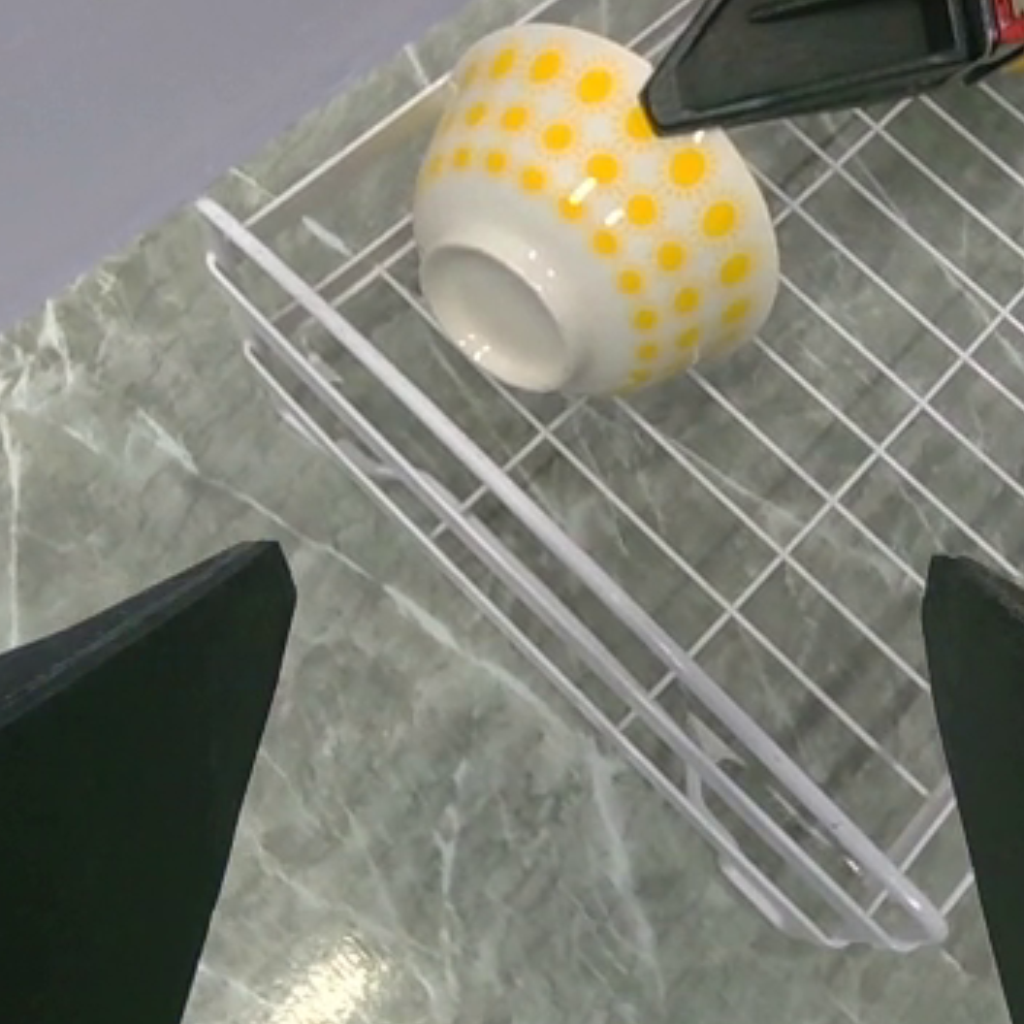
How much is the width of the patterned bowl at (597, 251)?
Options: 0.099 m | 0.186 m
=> 0.099 m
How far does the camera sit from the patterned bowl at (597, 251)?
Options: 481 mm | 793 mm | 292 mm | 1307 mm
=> 292 mm
